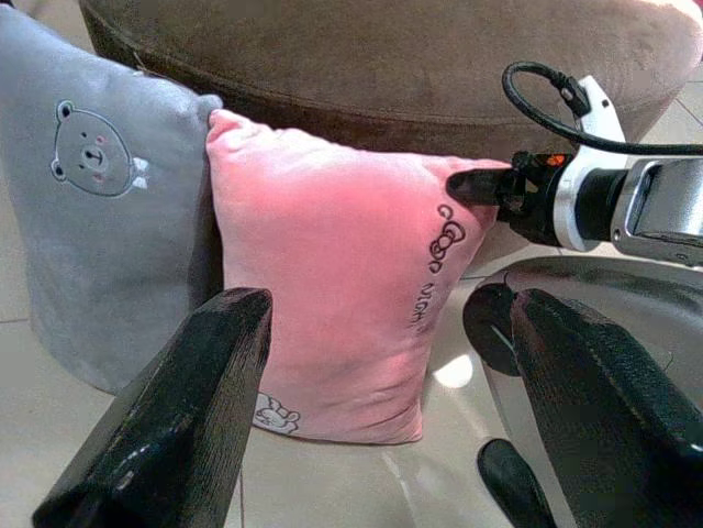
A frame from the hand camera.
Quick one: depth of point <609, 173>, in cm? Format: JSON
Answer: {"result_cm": 28.9}
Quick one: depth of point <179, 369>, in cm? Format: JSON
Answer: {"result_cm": 6.5}
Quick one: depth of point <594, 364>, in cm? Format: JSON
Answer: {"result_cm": 7.1}
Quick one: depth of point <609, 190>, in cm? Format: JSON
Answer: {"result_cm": 28.2}
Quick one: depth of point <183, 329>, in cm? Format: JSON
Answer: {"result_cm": 7.4}
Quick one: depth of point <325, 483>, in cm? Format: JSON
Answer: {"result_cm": 56.6}
